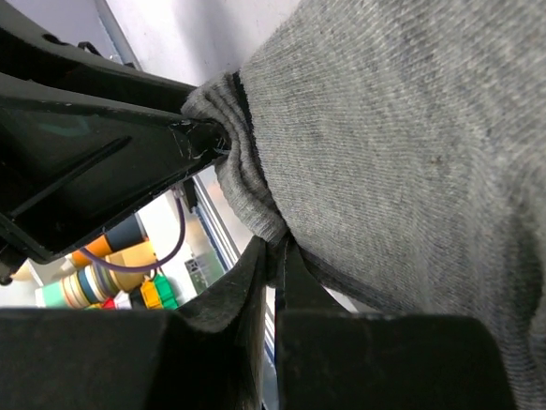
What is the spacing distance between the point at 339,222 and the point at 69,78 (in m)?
0.12

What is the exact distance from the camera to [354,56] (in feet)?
0.24

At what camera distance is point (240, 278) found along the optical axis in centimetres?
9.7

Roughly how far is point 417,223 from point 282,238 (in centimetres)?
6.5

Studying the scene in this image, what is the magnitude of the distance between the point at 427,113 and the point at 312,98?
0.04 m

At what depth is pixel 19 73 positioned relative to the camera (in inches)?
5.62

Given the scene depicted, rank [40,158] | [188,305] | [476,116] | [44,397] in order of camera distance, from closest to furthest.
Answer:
[44,397] → [476,116] → [188,305] → [40,158]

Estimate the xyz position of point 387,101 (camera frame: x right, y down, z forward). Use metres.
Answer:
(0.022, -0.020, 0.070)

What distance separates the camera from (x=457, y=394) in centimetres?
2.9

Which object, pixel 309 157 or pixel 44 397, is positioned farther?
pixel 309 157

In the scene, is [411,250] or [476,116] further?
[411,250]

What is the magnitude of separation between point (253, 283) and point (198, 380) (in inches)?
1.97

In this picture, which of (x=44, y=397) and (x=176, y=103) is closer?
(x=44, y=397)

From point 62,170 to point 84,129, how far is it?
0.02 m

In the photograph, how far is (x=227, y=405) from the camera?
2.42 inches

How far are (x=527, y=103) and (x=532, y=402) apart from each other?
0.06 m

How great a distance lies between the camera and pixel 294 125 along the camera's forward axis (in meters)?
0.10

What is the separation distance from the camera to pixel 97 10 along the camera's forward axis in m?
0.58

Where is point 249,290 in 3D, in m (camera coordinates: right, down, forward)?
(-0.006, 0.020, 0.089)

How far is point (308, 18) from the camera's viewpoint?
7.9 cm

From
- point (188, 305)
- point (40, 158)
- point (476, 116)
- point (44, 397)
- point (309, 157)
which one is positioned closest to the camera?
point (44, 397)

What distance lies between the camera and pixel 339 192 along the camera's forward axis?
0.317 ft

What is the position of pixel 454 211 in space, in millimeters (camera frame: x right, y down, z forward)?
(33, 1, 65)
